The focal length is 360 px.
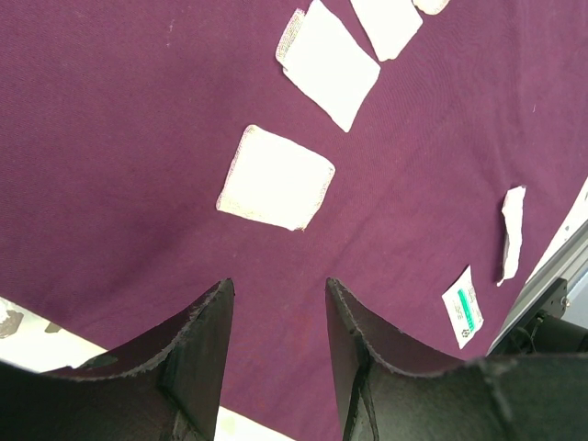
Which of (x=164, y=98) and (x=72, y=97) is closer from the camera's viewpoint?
(x=72, y=97)

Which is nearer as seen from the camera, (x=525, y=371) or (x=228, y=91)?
(x=525, y=371)

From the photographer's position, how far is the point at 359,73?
23.6 cm

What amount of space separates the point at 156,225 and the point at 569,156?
1.672 feet

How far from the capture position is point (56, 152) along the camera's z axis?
151 mm

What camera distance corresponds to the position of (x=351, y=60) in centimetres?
22.9

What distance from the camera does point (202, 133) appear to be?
18.5cm

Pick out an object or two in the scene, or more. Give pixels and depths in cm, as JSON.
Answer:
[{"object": "packet", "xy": [462, 306], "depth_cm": 38.2}]

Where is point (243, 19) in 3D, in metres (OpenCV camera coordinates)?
(-0.029, -0.106, 0.184)

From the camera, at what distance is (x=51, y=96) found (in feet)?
0.480

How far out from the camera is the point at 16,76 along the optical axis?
0.456 ft

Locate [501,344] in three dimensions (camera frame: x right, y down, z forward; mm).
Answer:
(266, 159, 468)

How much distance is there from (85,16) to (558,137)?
0.488m

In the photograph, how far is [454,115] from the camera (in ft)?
0.996

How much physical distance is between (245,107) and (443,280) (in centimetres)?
25.9

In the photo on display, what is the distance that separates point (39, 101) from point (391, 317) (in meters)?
0.286

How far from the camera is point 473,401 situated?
0.116 feet

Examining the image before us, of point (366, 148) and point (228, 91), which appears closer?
point (228, 91)
